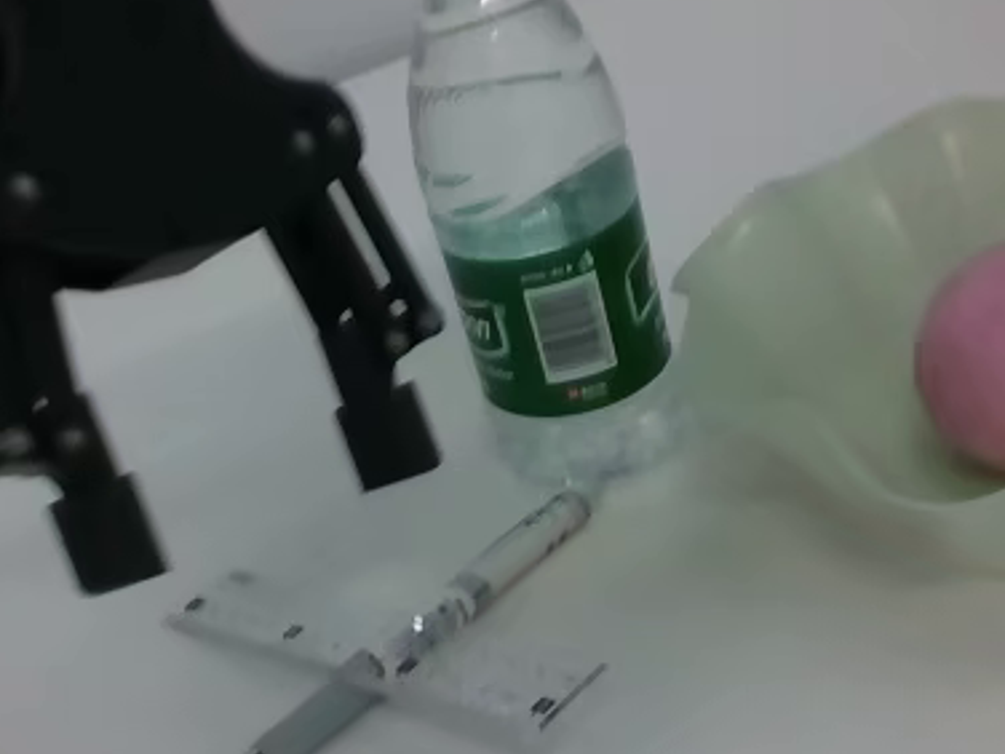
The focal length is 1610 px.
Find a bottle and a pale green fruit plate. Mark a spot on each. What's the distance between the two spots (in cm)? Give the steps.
Bottle: pixel (535, 231), depth ≈ 43.7 cm
Pale green fruit plate: pixel (856, 260), depth ≈ 49.9 cm
Offset across the image ≈ 10.1 cm
Depth offset = 49.9 - 43.7 = 6.2 cm
Total distance = √(offset across the image² + depth offset²) = √(10.1² + 6.2²) = 11.9 cm
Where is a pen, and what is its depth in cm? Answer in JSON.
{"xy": [404, 645], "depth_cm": 43.0}
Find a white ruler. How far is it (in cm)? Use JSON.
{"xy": [509, 691], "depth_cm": 41.4}
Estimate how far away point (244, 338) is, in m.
0.633
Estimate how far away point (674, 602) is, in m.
0.431
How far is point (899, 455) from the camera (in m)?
0.451
